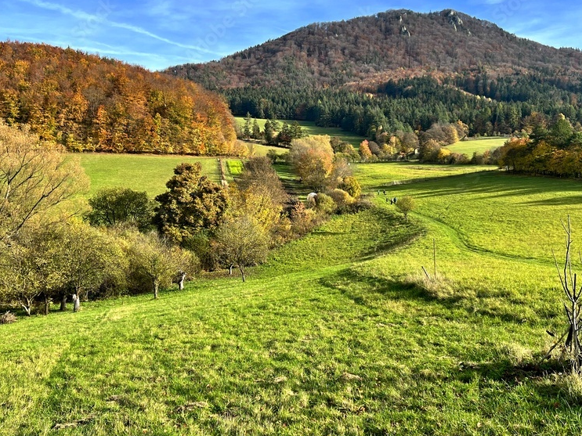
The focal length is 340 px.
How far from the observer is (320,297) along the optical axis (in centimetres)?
1909

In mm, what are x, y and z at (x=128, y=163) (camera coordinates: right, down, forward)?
(-33238, -11260, 66671)

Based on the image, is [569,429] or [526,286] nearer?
[569,429]

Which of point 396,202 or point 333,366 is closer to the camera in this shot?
point 333,366

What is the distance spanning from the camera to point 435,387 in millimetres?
9384

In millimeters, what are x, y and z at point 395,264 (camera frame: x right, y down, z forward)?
(6887, 3055, 23255)

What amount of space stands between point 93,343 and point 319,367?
32.2ft

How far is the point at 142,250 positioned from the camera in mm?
30362

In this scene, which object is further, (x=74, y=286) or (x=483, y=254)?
(x=483, y=254)

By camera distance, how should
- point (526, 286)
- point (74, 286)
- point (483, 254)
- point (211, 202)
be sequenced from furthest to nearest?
point (211, 202) > point (483, 254) > point (74, 286) > point (526, 286)

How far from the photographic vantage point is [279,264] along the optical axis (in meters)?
41.8

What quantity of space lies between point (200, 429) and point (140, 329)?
895 cm

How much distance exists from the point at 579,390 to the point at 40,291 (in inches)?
1243

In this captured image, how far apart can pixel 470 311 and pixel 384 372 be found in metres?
6.50

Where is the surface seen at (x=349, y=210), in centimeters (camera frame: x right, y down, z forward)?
(1066, -151, 6320)

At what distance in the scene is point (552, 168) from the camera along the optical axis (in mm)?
74091

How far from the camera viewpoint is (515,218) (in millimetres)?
46186

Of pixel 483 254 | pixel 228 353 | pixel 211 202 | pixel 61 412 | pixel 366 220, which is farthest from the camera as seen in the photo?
pixel 366 220

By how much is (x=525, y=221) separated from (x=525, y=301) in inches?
1398

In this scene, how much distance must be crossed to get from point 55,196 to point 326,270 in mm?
30838

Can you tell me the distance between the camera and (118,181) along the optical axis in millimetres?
57192

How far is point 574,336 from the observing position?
910 centimetres

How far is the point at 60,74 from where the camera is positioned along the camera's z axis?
71601mm
